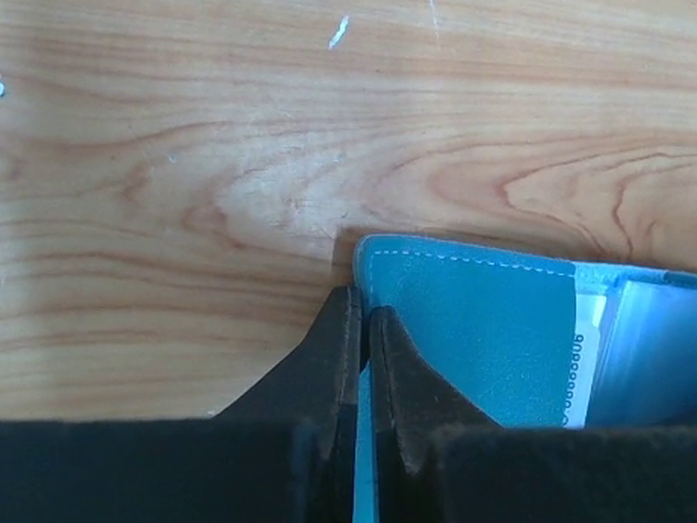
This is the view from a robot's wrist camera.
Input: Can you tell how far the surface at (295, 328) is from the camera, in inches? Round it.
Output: 6 inches
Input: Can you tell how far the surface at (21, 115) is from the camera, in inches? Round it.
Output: 5 inches
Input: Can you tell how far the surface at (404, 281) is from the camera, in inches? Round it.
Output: 6 inches
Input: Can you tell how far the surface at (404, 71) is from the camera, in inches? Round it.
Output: 6 inches
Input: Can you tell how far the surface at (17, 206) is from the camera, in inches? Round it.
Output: 5 inches
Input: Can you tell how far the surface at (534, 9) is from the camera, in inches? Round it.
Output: 6 inches
